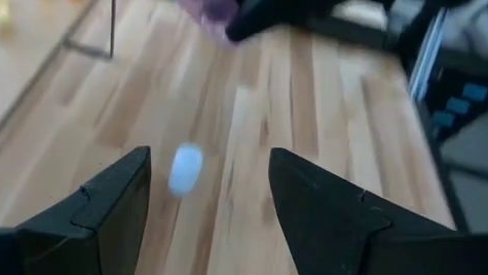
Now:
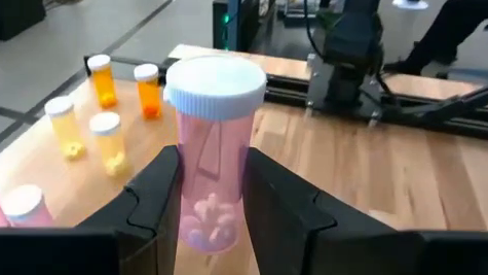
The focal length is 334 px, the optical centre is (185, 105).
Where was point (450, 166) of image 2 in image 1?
[303, 55]
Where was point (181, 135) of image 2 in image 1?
moved
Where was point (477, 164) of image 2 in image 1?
[321, 54]
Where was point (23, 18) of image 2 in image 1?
out of view
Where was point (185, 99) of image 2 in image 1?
moved
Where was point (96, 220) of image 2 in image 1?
on the gripper
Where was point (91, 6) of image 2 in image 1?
out of view
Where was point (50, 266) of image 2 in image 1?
on the gripper
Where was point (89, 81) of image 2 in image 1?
out of view
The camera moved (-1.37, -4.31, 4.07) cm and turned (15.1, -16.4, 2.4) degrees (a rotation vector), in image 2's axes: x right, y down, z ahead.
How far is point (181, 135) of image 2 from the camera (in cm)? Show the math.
Same point in image 1: it moved, so can't triangulate
Depth ~ 9.2 cm
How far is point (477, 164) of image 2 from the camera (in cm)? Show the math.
Same point in image 1: (321, 54)
Lens distortion: small
Without the rotation = (321, 54) rotated by (-15.1, 16.4, -2.4) degrees = (449, 133)
Disparity in y = 133 - 164 = -31 px
Pixels from centre = 133 - 105 = 28 px
Depth = (focal length * move down - pixels from centre * move ahead) / disparity = (334 * (-4.31) - 28 * 4.07) / (-31) = (-1439.54 - 113.96) / (-31) = -1553.5 / (-31) = 50.1 cm
